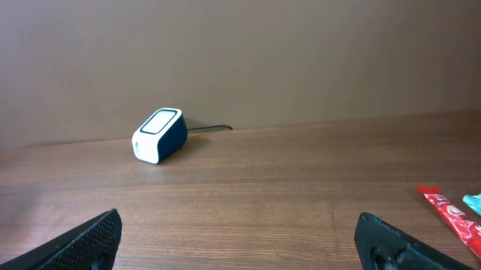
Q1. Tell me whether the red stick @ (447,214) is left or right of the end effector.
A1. Right.

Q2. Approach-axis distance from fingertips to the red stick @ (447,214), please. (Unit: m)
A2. 0.158 metres.

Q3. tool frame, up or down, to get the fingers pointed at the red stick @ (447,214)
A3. Down.

